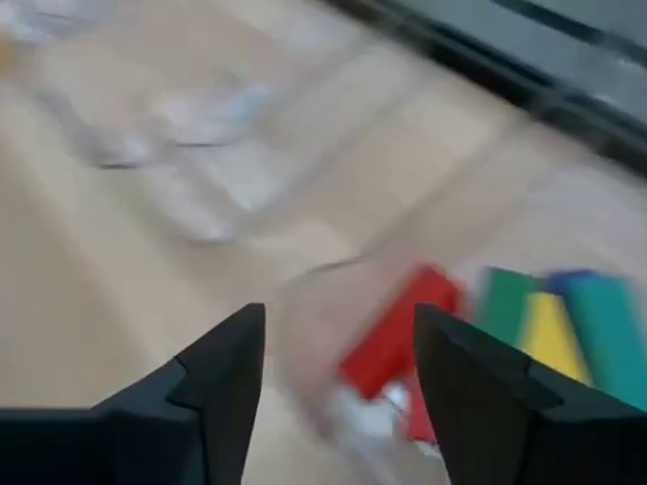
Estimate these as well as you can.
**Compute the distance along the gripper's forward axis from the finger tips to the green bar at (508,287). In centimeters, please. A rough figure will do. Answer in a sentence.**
The approach depth from the fingertips to the green bar at (508,287) is about 11 cm.

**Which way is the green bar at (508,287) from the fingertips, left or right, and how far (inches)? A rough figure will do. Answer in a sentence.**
The side offset from the fingertips to the green bar at (508,287) works out to 4 in to the right.

